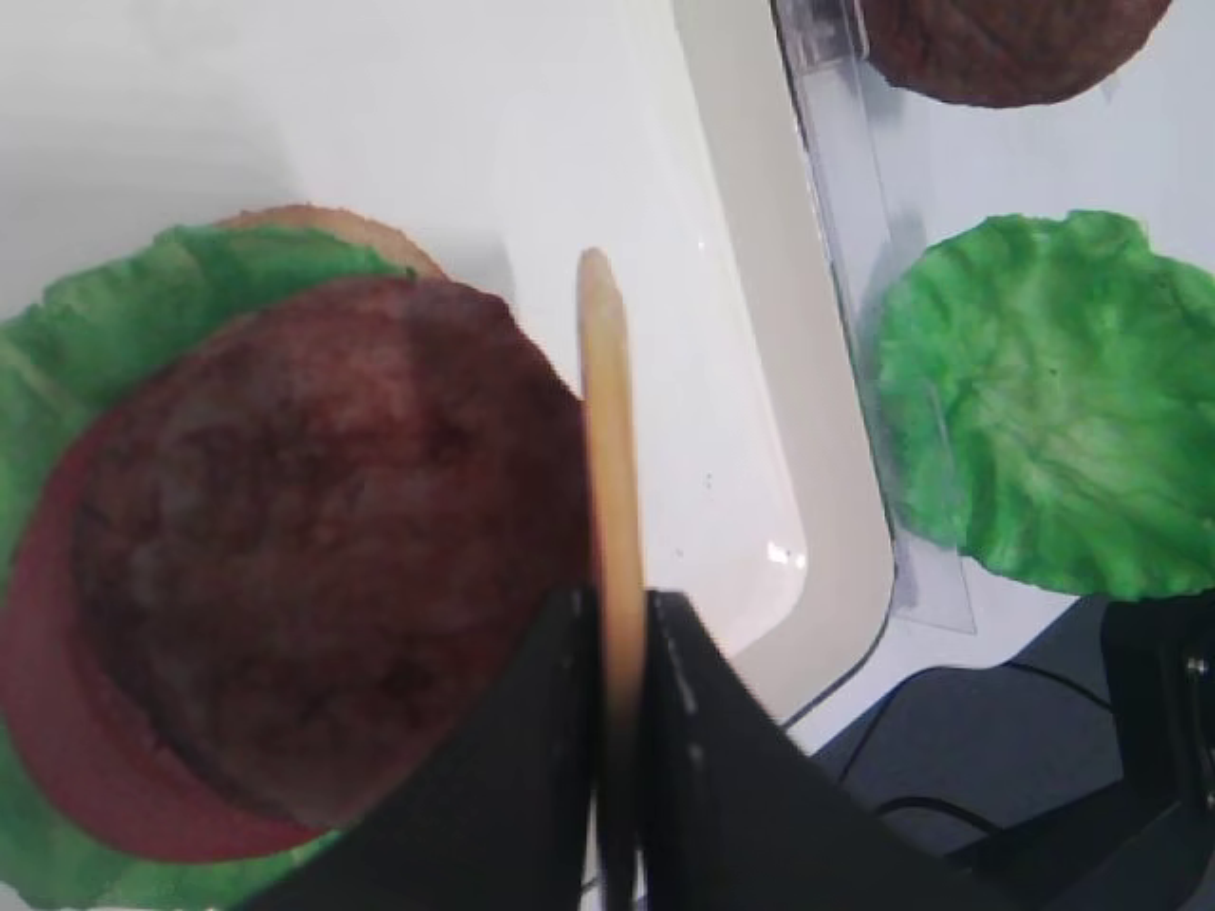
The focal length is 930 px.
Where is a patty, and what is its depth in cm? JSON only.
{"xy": [331, 517], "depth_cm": 14.6}
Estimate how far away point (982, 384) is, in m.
0.28
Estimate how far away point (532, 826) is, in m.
0.07
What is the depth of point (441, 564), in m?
0.16
